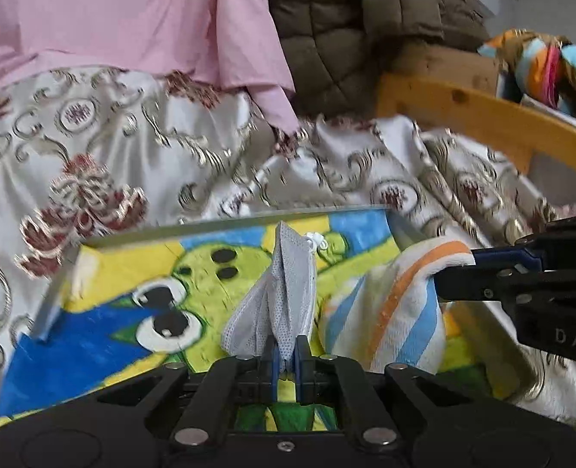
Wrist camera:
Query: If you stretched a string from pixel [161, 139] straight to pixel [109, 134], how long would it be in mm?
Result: About 66 millimeters.
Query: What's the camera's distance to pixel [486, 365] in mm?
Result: About 191 millimeters.
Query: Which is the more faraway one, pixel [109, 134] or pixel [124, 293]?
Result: Pixel [109, 134].
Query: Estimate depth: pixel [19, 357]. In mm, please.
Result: About 156 millimeters.
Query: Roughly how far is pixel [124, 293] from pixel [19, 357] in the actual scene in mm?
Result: About 118 millimeters.
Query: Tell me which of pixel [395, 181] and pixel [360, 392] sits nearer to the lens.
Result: Pixel [360, 392].
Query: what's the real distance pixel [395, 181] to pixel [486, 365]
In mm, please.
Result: About 237 millimeters.
